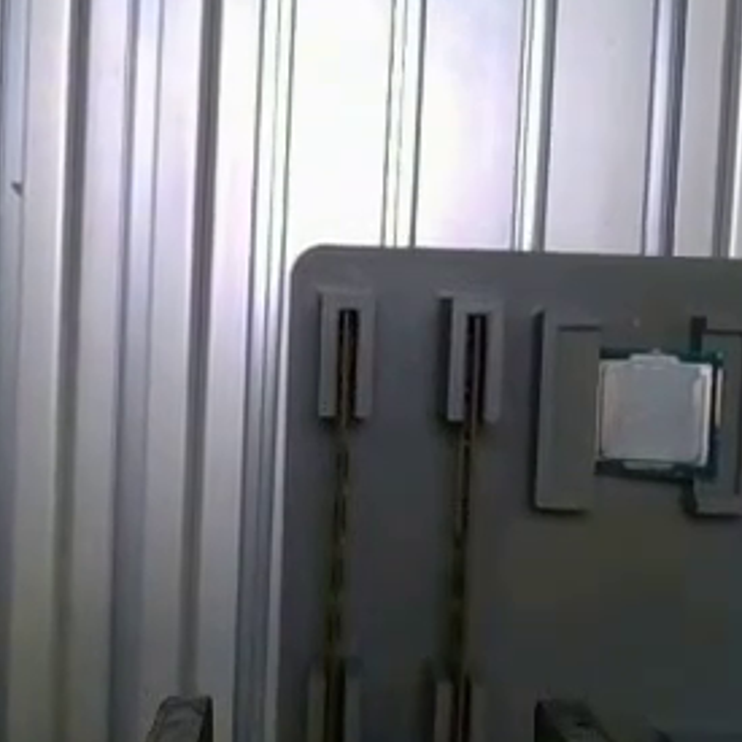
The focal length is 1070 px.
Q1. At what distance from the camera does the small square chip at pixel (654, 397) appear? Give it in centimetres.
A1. approximately 30.9 centimetres

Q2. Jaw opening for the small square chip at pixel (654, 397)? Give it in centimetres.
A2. approximately 3.3 centimetres

